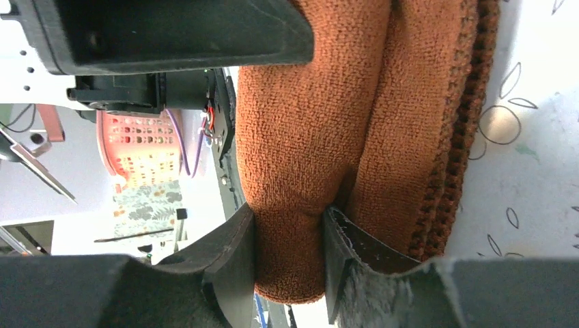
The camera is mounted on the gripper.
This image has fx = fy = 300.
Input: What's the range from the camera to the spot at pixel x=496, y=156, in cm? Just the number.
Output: 9.2
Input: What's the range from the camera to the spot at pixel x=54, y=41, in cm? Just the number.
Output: 8.4
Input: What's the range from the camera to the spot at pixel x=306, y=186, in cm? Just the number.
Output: 11.4
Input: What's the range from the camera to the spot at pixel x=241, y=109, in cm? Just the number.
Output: 12.1
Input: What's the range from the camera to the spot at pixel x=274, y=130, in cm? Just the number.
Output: 11.3
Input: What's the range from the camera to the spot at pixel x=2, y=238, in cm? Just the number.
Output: 231.4
